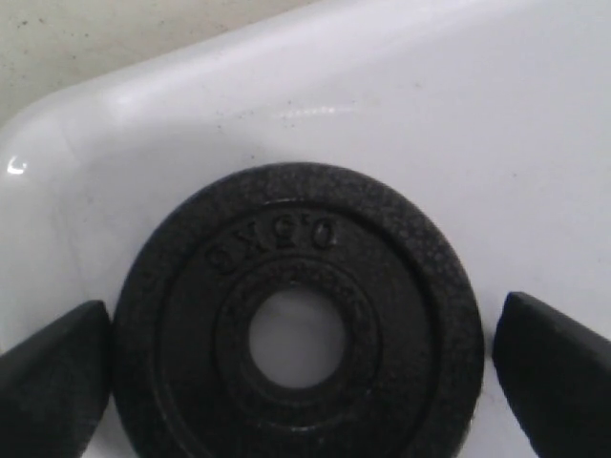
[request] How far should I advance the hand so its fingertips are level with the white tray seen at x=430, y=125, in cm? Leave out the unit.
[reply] 3.0
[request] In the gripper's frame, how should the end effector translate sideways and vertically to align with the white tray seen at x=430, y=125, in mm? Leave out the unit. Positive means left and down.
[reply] (-34, -49)
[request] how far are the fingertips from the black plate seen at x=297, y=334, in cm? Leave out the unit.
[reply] 0.4
